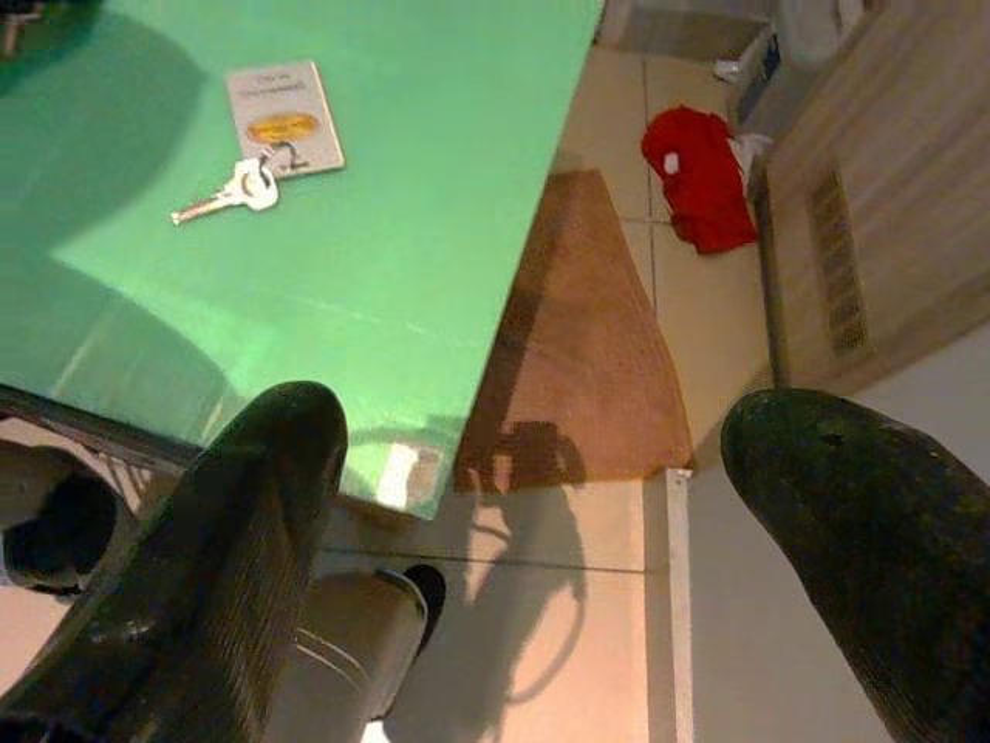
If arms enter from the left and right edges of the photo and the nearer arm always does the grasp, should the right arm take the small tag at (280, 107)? no
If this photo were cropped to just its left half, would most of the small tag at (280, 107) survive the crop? yes
